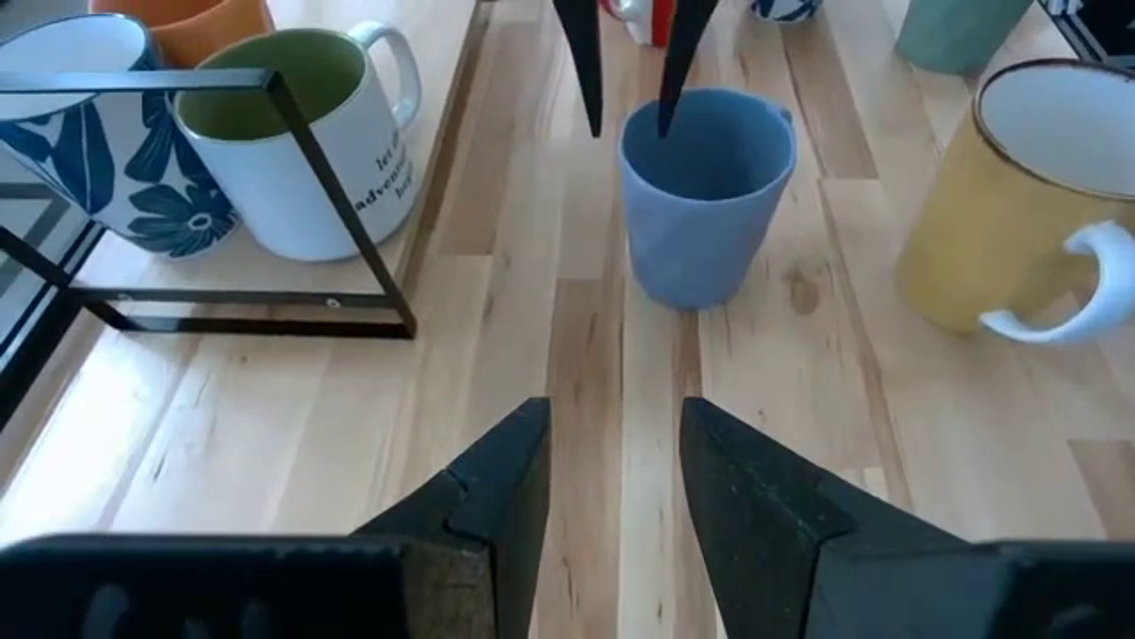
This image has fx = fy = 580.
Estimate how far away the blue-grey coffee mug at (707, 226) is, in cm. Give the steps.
Actual size: about 11.8 cm
Opposite edges: (707, 89), (707, 306)
Size in pixels = 306 - 89 = 217 px
Distance = focal length * actual size / size in pixels = 580 * 11.8 / 217 = 31.5 cm
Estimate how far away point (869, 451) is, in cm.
29.4
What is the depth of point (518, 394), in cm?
32.6
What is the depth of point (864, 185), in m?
0.396
